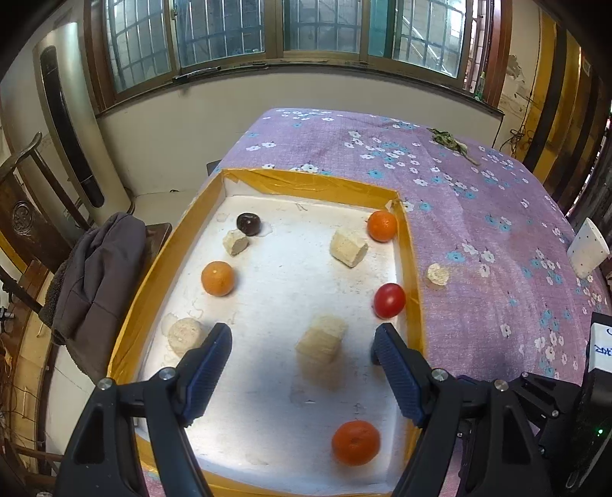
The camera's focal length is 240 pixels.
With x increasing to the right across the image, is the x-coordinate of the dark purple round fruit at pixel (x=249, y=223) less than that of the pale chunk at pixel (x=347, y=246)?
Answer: Yes
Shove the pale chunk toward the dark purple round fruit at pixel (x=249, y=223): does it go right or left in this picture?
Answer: Left
